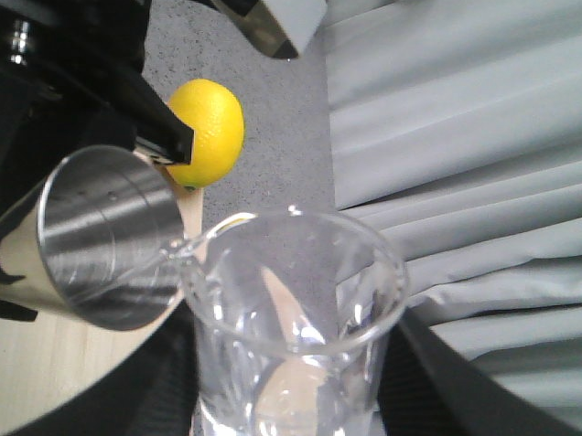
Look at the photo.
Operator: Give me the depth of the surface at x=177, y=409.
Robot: approximately 0.088 metres
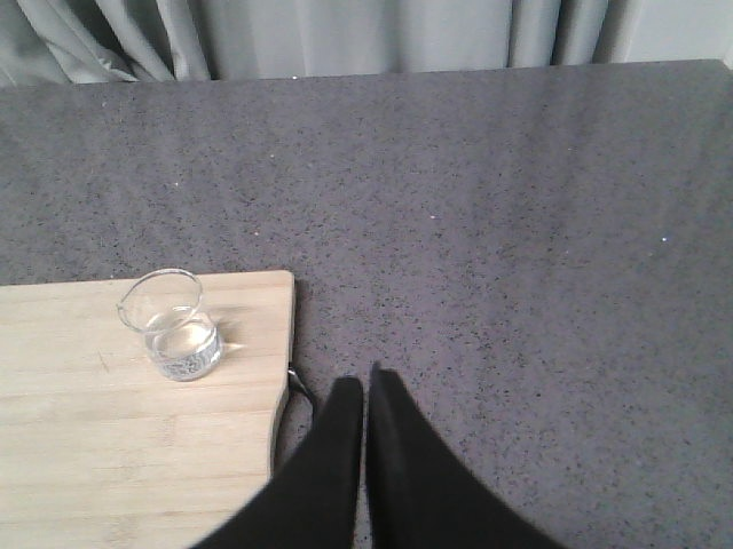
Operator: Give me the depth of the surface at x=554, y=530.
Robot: approximately 0.315 metres
